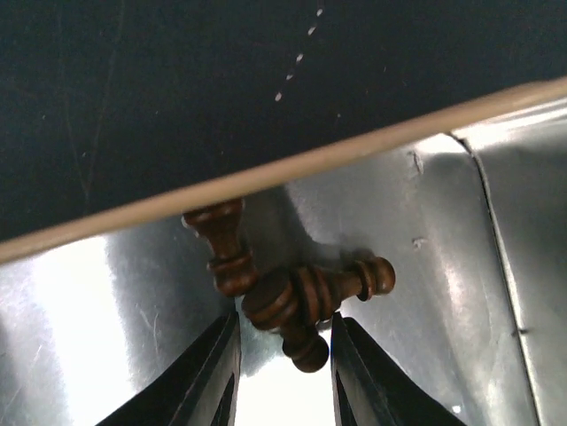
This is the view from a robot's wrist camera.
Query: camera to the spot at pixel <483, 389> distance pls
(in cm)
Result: around 11.4cm
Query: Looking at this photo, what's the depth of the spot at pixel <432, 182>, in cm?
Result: around 10.6cm
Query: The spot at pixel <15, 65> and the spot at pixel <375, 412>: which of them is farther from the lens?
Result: the spot at pixel <15, 65>
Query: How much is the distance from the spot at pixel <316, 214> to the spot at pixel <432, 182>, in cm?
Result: around 3.8cm
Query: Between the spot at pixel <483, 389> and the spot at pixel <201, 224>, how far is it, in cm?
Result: around 10.6cm
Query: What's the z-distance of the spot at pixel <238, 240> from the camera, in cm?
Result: around 8.9cm
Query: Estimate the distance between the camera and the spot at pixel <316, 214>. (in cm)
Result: around 10.1cm
